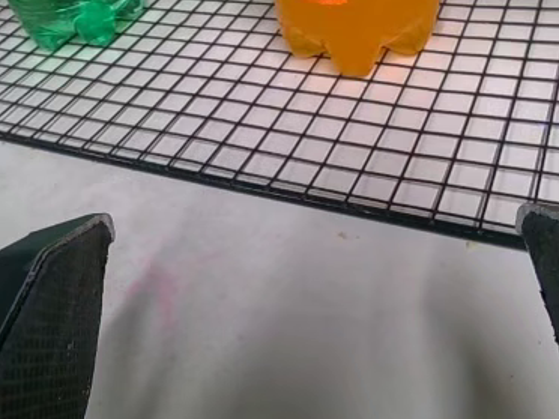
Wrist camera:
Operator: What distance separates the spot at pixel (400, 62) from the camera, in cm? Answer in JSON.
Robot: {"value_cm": 23.2}
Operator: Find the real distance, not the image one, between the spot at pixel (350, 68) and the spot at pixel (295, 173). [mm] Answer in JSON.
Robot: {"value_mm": 59}
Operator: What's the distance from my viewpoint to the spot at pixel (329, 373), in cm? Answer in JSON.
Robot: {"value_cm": 13.9}
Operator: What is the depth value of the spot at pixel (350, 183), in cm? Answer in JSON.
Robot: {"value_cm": 18.5}
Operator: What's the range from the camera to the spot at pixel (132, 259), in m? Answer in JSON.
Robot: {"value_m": 0.170}
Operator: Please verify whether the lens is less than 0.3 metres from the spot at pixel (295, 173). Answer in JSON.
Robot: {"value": true}
